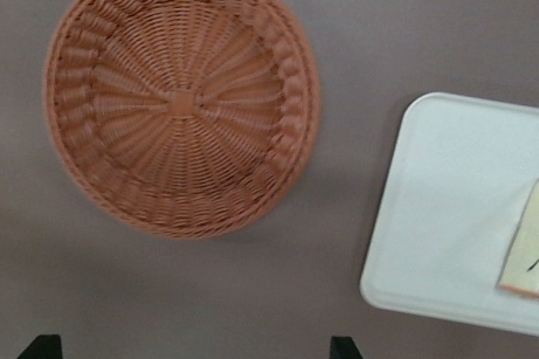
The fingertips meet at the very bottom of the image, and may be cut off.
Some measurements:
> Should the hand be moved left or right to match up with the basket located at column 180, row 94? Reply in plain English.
To center on the basket, the arm must translate left.
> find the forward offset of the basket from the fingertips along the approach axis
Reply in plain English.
The along-axis distance from the fingertips to the basket works out to 14.7 inches.
